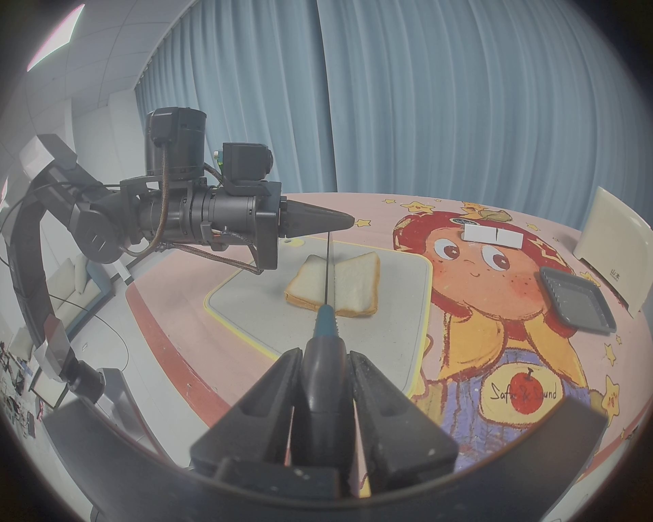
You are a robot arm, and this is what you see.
The camera is separated from the spot at pixel (x=167, y=235) by 13 cm.
From where the picture was taken, the spot at pixel (x=383, y=186) is about 93 cm away.
Seen from the camera, the spot at pixel (x=485, y=215) lies at a depth of 33 cm.
The spot at pixel (x=375, y=118) sits 73 cm from the camera.
Checking the spot at pixel (x=256, y=128) against the spot at pixel (x=244, y=153), the farther from the camera turns out to be the spot at pixel (x=256, y=128).
The estimated depth of the spot at pixel (x=313, y=135) from the camera is 88 cm.
As the crow flies, the spot at pixel (x=383, y=186) to the spot at pixel (x=313, y=135) is 50 cm.
